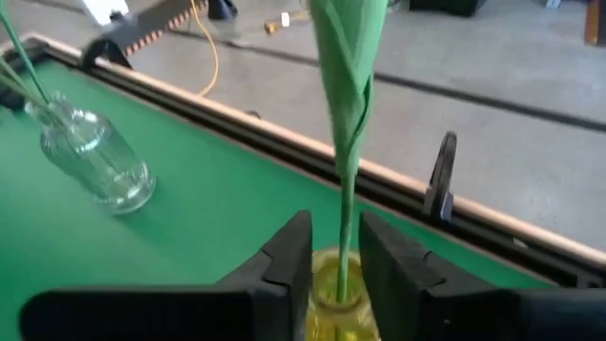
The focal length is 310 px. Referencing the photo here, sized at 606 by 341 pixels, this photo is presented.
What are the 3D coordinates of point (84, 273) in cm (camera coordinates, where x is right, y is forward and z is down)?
(-21.8, 29.6, 9.9)

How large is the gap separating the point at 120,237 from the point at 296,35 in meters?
2.311

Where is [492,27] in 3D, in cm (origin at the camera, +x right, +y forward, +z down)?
(127.9, 207.5, -99.1)

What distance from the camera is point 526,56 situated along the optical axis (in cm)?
183.6

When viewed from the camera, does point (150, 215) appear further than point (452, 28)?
No

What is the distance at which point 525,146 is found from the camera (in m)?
1.406

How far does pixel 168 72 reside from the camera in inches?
86.48

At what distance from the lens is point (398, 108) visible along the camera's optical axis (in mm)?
1655

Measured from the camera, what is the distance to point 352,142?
3.58 inches

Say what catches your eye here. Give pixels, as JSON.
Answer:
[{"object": "green stem", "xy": [346, 205]}]

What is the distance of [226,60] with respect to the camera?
2.217 m

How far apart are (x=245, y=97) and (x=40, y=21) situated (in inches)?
107.57

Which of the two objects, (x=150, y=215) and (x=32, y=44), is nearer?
(x=150, y=215)

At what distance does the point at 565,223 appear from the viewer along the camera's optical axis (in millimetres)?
1151

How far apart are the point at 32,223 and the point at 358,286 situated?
38.3 cm

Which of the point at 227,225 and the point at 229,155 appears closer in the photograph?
the point at 227,225

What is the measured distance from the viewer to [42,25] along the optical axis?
2.942m

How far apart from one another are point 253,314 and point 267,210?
29.0 centimetres
